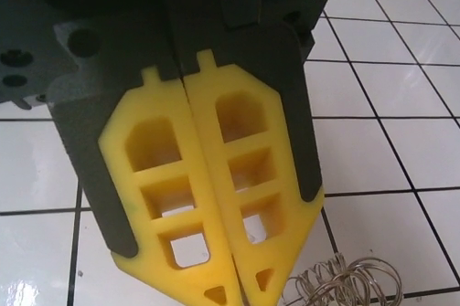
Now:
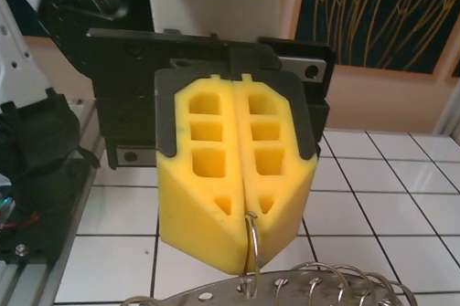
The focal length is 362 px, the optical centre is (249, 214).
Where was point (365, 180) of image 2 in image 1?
[365, 47]
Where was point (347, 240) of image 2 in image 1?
[342, 124]
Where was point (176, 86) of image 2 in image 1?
moved
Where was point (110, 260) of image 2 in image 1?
[18, 155]
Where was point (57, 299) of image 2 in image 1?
out of view
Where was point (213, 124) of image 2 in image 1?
moved
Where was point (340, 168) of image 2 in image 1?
[334, 31]
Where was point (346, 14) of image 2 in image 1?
out of view
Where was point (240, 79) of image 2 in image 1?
moved
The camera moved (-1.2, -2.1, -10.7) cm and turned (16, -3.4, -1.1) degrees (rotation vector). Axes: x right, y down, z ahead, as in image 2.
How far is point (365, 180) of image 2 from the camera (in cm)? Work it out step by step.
Match in image 1: (365, 47)
Lens distortion: small
Without the rotation = (365, 47) rotated by (-16, 3.4, 1.1) degrees = (381, 158)
Parallax in y = 158 - 180 = -22 px
Pixels from centre = 158 - 214 = -56 px
Depth = (focal length * move down - pixels from centre * move ahead) / parallax = (362 * (-2.1) - (-56) * (-10.7)) / (-22) = (-760.2 - 599.2) / (-22) = -1359.4 / (-22) = 61.8 cm
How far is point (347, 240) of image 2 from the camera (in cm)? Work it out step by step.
Match in image 1: (342, 124)
Lens distortion: small
Without the rotation = (342, 124) rotated by (-16, 3.4, 1.1) degrees = (363, 228)
Parallax in x = 363 - 347 = 16 px
Pixels from centre = 363 - 249 = 114 px
Depth = (focal length * move right - pixels from centre * move ahead) / parallax = (362 * (-1.2) - 114 * (-10.7)) / 16 = (-434.4 - (-1219.8)) / 16 = 785.4 / 16 = 49.1 cm
